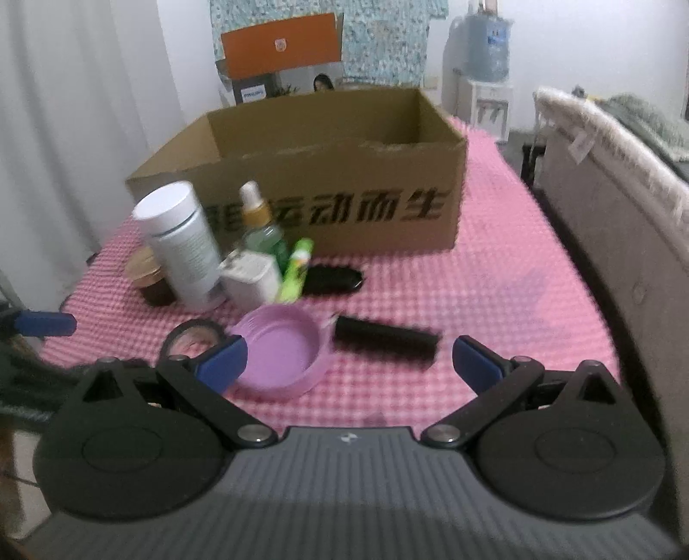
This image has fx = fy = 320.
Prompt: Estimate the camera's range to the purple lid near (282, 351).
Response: The camera sees the purple lid near (282, 351) at a depth of 0.240m.

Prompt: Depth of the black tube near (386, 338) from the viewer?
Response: The black tube near (386, 338) lies at roughly 0.233m from the camera.

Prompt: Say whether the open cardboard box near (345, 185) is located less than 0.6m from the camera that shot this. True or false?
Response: True

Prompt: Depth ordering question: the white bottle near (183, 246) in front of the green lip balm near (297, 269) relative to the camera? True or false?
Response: True

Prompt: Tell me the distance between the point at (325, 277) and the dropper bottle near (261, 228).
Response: Taking depth into account, the point at (325, 277) and the dropper bottle near (261, 228) are 0.070m apart.

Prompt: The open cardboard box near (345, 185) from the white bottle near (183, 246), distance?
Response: Measured point to point, the open cardboard box near (345, 185) and the white bottle near (183, 246) are 0.142m apart.

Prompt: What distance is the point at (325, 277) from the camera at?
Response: From where the picture was taken, the point at (325, 277) is about 0.282m away.

